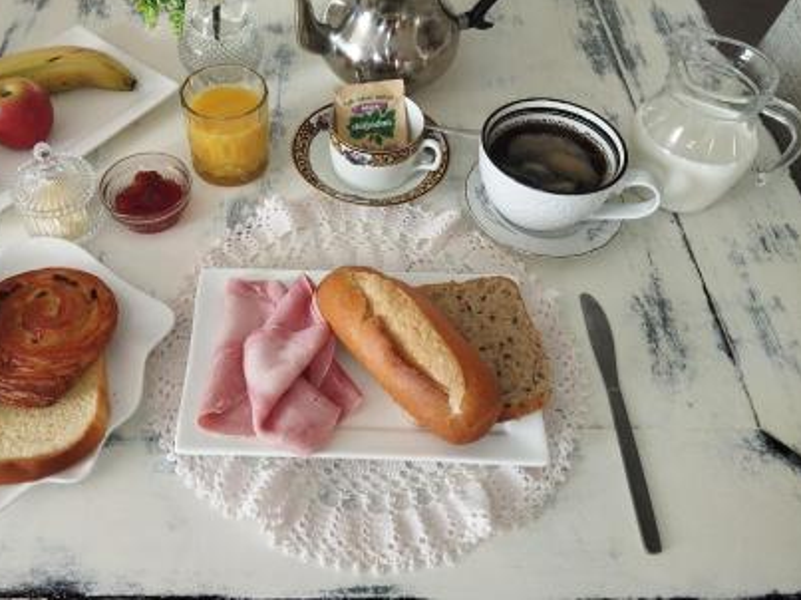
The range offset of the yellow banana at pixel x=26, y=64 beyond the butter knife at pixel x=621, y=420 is 8.5 inches.
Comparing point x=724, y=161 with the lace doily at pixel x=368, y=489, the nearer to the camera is the lace doily at pixel x=368, y=489.
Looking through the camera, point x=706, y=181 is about 34.8 inches away.
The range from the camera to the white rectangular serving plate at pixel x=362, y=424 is 30.4 inches.
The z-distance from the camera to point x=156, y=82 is 40.3 inches.
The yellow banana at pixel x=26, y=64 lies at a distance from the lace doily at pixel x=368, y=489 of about 19.6 inches.
